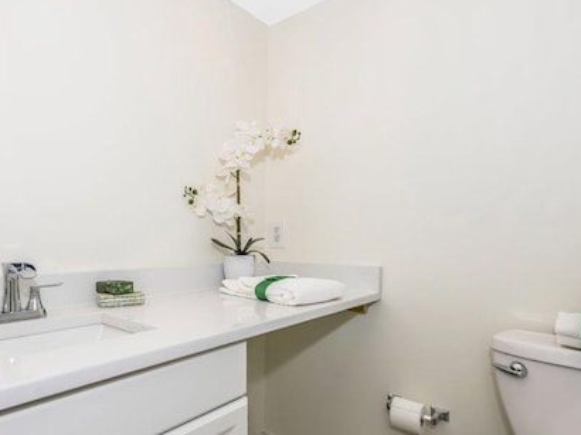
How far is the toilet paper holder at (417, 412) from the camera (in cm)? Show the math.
Edges: (386, 403), (448, 421)
True size ≈ 21.2 cm
Size in the image = √((448 − 386)² + (421 − 403)²) = 65 px
Focal length ≈ 400 px
Depth = focal length × true size / size in the image = 400 × 21.2 / 65 = 130.5 cm
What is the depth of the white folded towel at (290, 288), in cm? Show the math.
Edges: (220, 289), (344, 289)
True size ≈ 37.0 cm
Size in the image = 344 − 220 = 124 px
Depth = focal length × true size / size in the image = 400 × 37.0 / 124 = 119.4 cm
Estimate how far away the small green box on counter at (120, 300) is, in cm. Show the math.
Edges: (96, 301), (145, 297)
True size ≈ 14.3 cm
Size in the image = √((145 − 96)² + (301 − 297)²) = 49 px
Depth = focal length × true size / size in the image = 400 × 14.3 / 49 = 116.7 cm
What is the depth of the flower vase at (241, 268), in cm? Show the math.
Edges: (222, 266), (256, 266)
True size ≈ 12.5 cm
Size in the image = 256 − 222 = 34 px
Depth = focal length × true size / size in the image = 400 × 12.5 / 34 = 147.1 cm
